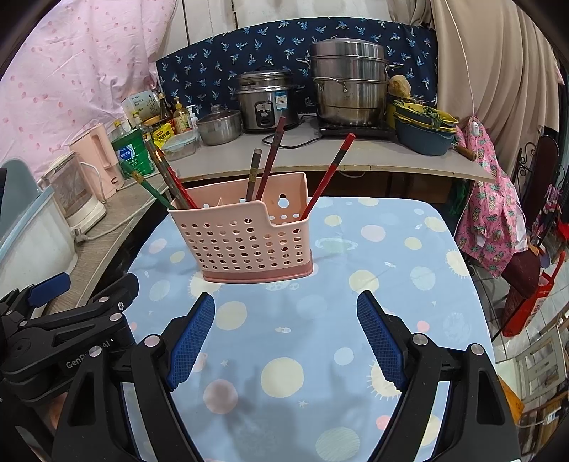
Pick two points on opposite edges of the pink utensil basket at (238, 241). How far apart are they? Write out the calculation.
True size ~ 15.9 cm
Edges: (235, 180), (248, 283)
Apparent size = sqrt((248 - 235)**2 + (283 - 180)**2) = 104 px
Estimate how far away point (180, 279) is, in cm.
36.0
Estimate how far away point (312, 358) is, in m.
0.244
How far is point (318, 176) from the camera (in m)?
0.628
